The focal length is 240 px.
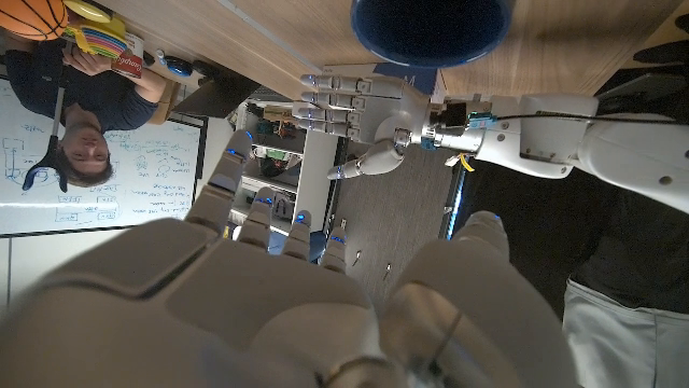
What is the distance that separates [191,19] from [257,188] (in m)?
1.891

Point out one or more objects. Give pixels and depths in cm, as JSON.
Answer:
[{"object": "cup", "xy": [431, 27], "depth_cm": 15.4}]

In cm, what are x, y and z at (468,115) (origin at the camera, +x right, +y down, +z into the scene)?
(15.5, -9.3, 28.7)

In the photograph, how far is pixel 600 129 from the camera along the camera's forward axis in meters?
0.232

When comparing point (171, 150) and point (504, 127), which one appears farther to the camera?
point (171, 150)

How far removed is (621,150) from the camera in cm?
21.9

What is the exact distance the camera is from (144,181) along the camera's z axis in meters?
1.670

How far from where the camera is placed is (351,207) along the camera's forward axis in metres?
2.084

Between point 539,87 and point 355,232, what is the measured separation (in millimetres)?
1748

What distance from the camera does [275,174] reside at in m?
2.150

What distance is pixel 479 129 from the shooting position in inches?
11.62

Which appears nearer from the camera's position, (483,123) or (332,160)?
(483,123)

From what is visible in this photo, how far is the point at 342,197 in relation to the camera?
212.2cm

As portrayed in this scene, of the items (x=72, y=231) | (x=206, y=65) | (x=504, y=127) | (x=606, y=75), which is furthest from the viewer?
(x=72, y=231)

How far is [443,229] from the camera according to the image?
1.717 meters

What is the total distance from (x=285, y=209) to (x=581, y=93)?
1.883 metres

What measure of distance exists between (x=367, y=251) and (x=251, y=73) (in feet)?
5.356

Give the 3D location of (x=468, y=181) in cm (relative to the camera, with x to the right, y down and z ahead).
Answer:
(82.5, -10.8, 152.5)
